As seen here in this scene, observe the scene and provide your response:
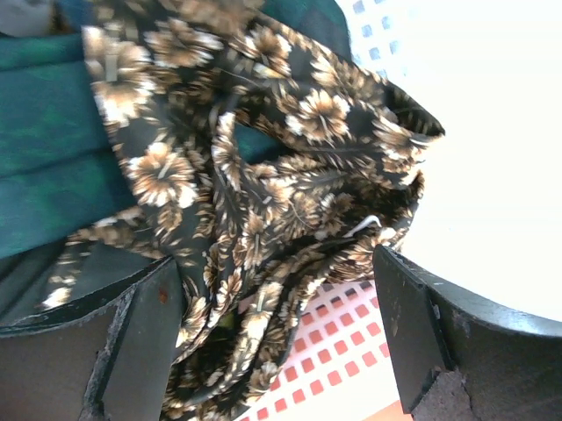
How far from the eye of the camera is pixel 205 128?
0.143m

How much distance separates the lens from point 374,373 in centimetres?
17.3

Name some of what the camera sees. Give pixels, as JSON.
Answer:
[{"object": "crumpled brown-and-tan flowered tie", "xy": [263, 175]}, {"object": "dark teal tie", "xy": [53, 132]}]

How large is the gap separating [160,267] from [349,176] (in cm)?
10.5

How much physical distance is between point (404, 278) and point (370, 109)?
2.82 inches

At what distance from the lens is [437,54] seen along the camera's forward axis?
228mm

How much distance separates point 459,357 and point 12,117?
14.3cm

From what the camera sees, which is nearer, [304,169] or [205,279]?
[205,279]

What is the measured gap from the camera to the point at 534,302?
12.72 inches

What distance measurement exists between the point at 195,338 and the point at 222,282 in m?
0.027

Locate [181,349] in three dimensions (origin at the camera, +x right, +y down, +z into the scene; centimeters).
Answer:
(-4.2, 5.6, 13.9)

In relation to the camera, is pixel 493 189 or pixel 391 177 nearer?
pixel 391 177

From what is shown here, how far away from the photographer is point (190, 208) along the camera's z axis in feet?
0.437

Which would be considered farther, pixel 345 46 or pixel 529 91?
pixel 529 91

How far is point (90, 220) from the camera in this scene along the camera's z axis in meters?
0.133

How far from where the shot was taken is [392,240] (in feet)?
0.593

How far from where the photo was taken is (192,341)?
143mm

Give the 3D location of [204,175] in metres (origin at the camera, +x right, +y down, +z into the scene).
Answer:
(-0.033, -0.014, 0.138)
